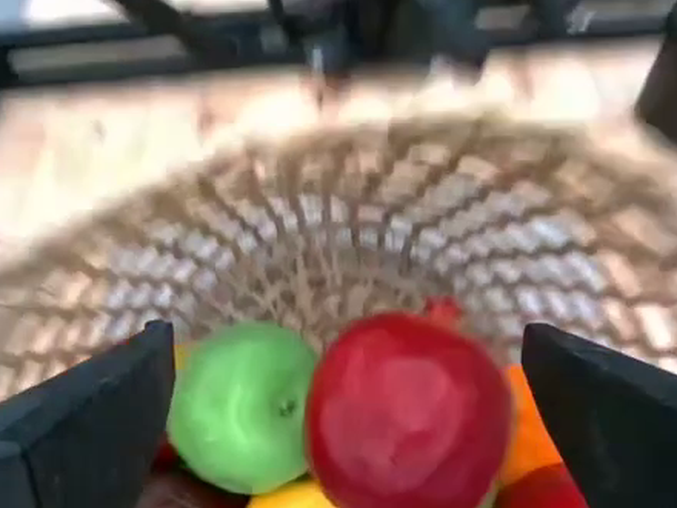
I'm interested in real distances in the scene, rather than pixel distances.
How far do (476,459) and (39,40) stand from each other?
0.514 m

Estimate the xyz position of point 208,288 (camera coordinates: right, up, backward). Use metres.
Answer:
(-0.092, -0.025, -0.349)

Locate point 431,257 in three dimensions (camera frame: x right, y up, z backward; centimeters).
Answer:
(6.5, -0.3, -35.5)

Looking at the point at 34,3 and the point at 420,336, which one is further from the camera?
the point at 34,3

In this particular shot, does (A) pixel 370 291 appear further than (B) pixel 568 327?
Yes

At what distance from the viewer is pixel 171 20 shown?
410 millimetres

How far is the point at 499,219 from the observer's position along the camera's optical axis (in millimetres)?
286

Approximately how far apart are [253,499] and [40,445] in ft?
0.663

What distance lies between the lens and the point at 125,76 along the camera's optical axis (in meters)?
0.447

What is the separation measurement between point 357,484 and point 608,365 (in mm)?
114

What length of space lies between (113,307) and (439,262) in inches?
8.52

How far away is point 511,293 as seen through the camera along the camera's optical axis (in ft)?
1.058

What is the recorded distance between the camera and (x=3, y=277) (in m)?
0.133

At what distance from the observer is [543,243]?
274 millimetres

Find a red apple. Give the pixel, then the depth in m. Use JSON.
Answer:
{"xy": [408, 416], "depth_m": 0.171}

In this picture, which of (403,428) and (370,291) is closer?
(403,428)

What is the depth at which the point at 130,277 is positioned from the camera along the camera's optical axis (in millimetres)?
293

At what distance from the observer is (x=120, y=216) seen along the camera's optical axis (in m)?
0.138
